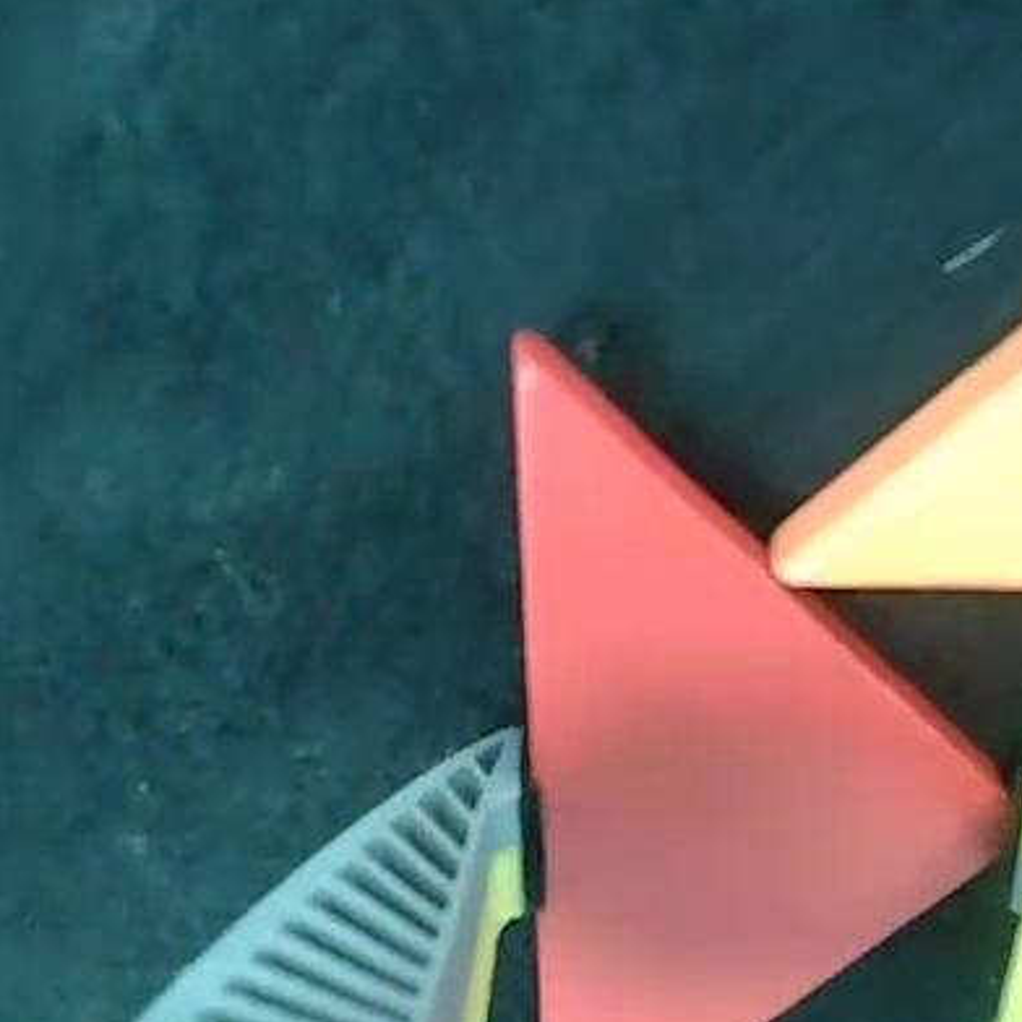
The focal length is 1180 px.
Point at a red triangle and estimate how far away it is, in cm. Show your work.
Position in the image: (759, 801)
Edges: (534, 751), (958, 733)
Span in the image = sqrt((958 - 534)^2 + (751 - 733)^2) = 424 px
Actual span ≈ 4.1 cm
Distance from the camera = focal length * actual span / span in the image = 1180 * 4.1 / 424 = 11.4 cm
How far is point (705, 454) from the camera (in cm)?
10.7
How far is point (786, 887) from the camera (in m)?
0.122
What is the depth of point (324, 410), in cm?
10.8
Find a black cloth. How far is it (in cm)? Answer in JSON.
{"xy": [191, 246], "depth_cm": 10.2}
